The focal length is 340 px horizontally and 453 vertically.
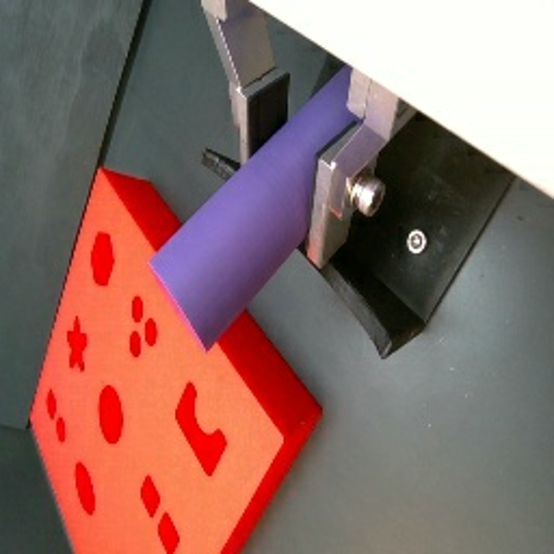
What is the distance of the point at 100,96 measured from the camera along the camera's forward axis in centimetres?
33.9

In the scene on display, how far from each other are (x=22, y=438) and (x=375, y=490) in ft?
1.586

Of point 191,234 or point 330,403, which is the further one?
point 330,403

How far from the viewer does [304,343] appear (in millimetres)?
230

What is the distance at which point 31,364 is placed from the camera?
0.434 m

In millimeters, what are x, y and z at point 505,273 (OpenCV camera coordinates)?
(117, -2, 167)

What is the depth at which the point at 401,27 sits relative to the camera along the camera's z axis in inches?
2.54

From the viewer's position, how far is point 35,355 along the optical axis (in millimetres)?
430

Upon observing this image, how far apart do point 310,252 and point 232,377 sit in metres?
0.084

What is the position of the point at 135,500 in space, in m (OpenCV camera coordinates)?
(-0.102, 0.125, 0.253)

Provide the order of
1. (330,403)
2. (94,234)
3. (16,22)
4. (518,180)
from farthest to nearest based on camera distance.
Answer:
1. (16,22)
2. (94,234)
3. (330,403)
4. (518,180)

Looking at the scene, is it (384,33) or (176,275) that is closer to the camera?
(384,33)

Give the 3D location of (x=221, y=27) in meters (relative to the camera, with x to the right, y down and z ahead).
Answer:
(-0.018, -0.069, 0.123)

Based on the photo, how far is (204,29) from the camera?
0.930ft

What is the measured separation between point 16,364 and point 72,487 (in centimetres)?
20.0

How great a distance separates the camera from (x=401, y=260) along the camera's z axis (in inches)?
7.39

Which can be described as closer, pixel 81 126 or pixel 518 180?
pixel 518 180

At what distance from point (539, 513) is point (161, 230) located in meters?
0.265

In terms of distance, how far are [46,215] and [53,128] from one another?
7.4 centimetres

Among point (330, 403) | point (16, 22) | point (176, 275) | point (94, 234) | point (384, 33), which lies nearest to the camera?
point (384, 33)

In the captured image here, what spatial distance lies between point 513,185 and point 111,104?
348 millimetres

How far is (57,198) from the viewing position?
36.8 centimetres

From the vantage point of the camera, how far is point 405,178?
0.187m
